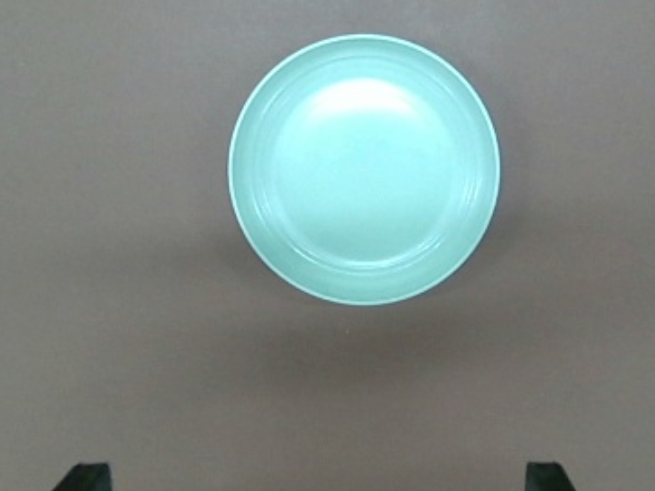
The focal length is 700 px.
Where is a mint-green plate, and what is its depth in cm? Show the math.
Pixel: (365, 150)
Edges: (364, 35), (364, 304)
Span in the image = 304 - 35 = 269 px
Real span ≈ 19.6 cm
Depth = focal length · real span / span in the image = 700 · 19.6 / 269 = 51.0 cm
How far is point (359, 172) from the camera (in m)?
0.53
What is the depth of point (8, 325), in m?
0.55
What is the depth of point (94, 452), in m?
0.56
